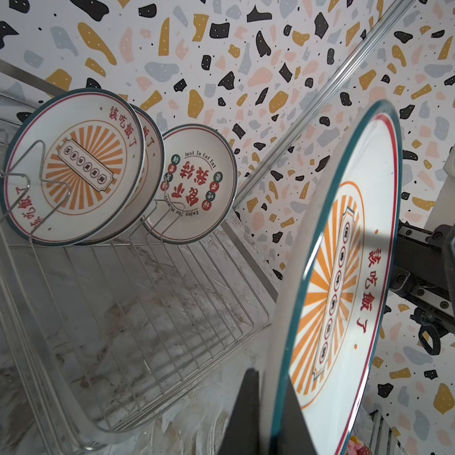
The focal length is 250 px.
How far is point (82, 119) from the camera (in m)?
0.29
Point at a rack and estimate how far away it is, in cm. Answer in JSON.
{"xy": [141, 295], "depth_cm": 35.7}
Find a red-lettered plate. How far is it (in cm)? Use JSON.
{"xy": [192, 185], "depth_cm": 43.4}
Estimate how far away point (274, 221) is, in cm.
84.8
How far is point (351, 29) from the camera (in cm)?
69.5
